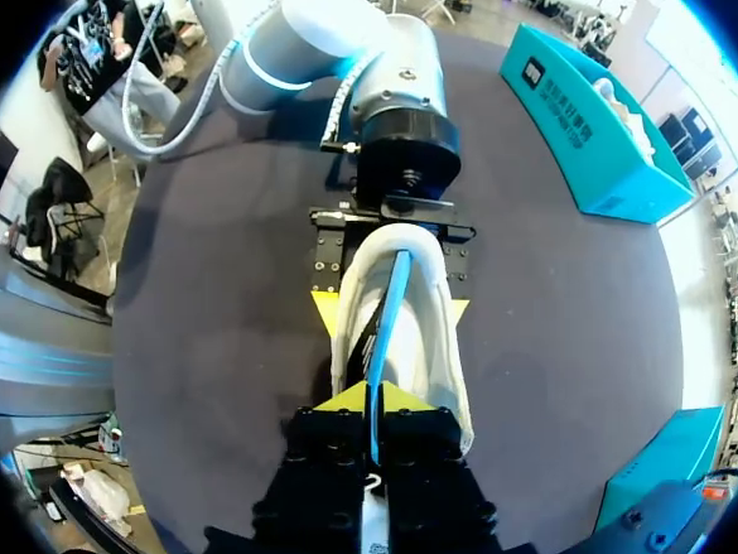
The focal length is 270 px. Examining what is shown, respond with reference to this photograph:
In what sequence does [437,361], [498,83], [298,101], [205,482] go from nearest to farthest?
1. [437,361]
2. [205,482]
3. [298,101]
4. [498,83]

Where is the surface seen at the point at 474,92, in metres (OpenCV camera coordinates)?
(0.179, -0.320, 0.351)

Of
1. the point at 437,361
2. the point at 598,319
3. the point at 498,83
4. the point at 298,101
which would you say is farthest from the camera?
the point at 498,83

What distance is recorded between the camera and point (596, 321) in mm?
240

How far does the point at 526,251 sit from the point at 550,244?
45 millimetres

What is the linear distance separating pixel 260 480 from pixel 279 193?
29.6 centimetres

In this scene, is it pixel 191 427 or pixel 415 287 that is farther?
pixel 191 427

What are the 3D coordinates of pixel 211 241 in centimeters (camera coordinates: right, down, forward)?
(-17.1, -3.9, 25.0)

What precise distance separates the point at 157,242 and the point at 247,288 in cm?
15.4

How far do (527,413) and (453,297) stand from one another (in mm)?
156

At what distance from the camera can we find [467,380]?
220 mm

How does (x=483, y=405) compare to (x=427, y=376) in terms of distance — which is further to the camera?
(x=483, y=405)

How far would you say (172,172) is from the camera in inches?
10.99

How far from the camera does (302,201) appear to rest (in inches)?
10.49

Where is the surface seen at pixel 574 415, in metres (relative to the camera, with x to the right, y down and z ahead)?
(0.237, 0.159, 0.206)

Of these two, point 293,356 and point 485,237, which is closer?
point 293,356

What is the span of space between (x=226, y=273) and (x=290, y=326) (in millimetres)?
88

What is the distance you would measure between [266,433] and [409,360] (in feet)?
0.505

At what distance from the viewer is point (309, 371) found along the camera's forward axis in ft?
0.714

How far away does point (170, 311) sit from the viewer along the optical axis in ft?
0.740

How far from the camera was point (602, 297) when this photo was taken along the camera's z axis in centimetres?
25.0

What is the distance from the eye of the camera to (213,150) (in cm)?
28.9

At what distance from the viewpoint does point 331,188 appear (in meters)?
0.272
